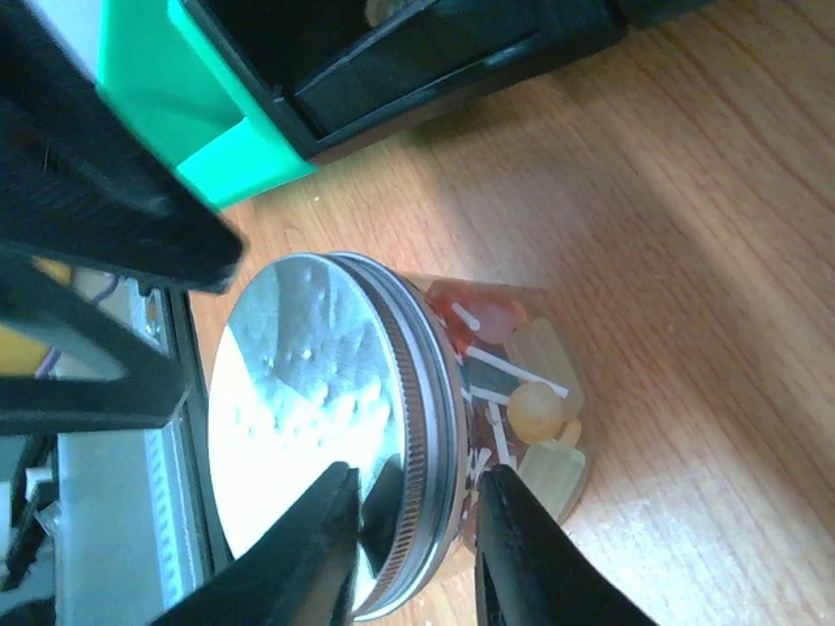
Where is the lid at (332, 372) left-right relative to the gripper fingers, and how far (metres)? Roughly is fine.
Roughly 0.02 m to the left.
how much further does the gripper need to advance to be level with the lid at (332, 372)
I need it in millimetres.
Still 20 mm.
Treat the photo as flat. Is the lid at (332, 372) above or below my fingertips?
The lid at (332, 372) appears above the fingertips in the photo.
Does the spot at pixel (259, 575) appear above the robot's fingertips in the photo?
No.
